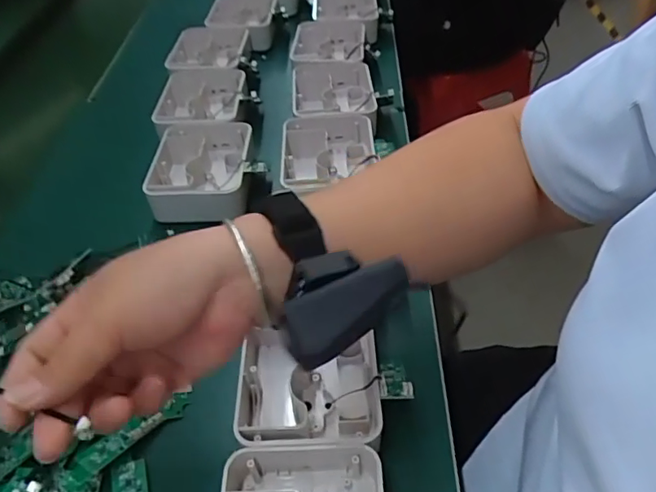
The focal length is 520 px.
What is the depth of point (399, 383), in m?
0.368
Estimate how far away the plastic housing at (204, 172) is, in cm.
57.9
